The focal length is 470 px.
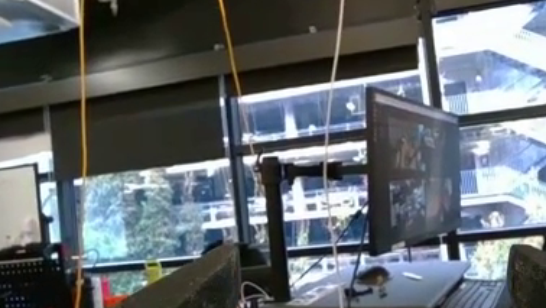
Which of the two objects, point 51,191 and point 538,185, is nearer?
point 538,185

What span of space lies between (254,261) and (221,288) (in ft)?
9.601

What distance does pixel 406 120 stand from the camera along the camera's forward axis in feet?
3.793

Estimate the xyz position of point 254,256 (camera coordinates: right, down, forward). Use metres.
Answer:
(-0.108, 0.656, 2.987)

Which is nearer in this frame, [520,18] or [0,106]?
[520,18]

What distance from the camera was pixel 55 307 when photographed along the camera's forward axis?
2111mm

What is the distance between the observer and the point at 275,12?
3437mm

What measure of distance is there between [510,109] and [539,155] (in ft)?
1.240

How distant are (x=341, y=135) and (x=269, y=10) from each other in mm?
1033

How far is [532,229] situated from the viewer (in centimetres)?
296.2

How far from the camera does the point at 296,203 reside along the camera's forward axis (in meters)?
3.216

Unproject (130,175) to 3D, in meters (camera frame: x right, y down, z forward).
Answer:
(-1.025, 0.164, 3.554)

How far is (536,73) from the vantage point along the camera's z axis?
10.123ft

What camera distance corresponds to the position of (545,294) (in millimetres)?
83

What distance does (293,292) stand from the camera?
1.377 meters

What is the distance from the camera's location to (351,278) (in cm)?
141.9

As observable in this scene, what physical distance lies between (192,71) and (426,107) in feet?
8.163

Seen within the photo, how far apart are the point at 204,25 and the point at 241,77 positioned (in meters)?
0.460

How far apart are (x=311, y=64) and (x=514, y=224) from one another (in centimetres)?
182.9

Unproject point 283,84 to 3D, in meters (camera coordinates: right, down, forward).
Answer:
(0.091, -0.505, 3.482)
